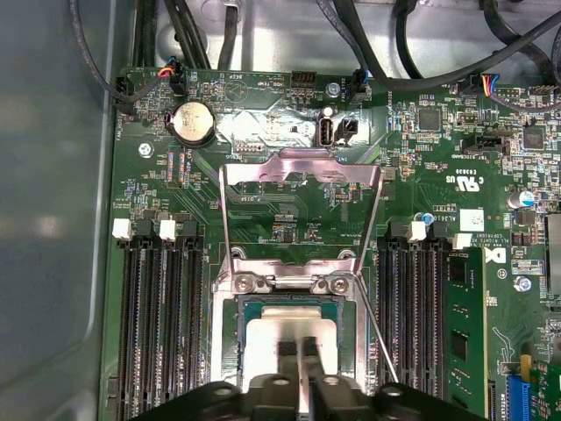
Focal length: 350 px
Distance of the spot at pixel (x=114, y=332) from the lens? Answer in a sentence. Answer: From the lens, the spot at pixel (x=114, y=332) is about 16 centimeters away.
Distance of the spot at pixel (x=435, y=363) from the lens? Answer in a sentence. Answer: From the lens, the spot at pixel (x=435, y=363) is about 17 centimeters away.
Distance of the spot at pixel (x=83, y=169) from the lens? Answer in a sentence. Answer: From the lens, the spot at pixel (x=83, y=169) is about 15 centimeters away.
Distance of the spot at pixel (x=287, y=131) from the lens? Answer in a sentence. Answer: From the lens, the spot at pixel (x=287, y=131) is about 18 centimeters away.
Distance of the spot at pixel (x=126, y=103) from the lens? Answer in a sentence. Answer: From the lens, the spot at pixel (x=126, y=103) is about 17 centimeters away.
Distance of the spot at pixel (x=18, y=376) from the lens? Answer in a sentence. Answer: From the lens, the spot at pixel (x=18, y=376) is about 11 centimeters away.
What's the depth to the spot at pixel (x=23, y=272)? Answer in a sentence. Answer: The image puts the spot at pixel (x=23, y=272) at a depth of 11 centimeters.
